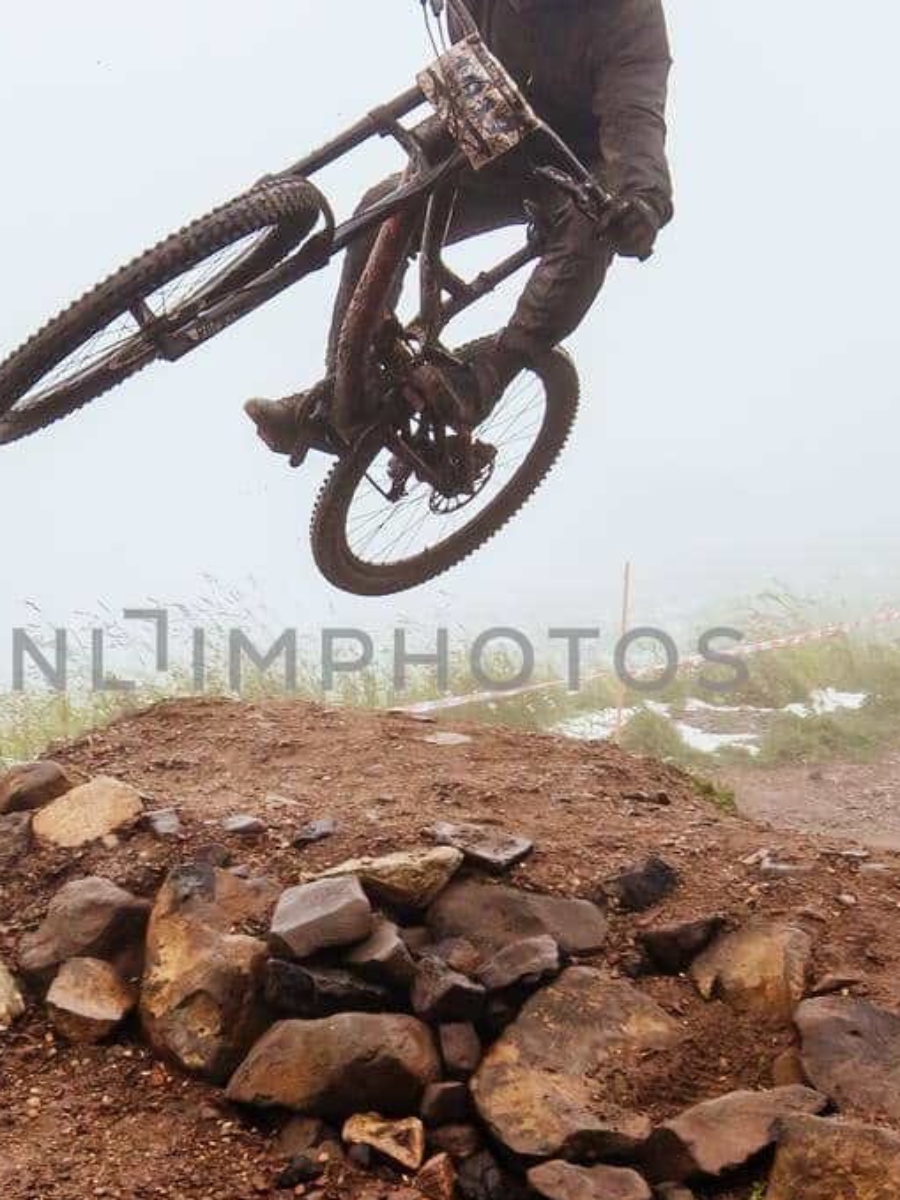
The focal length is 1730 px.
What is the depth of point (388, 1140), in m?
5.633
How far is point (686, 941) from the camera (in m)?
6.297
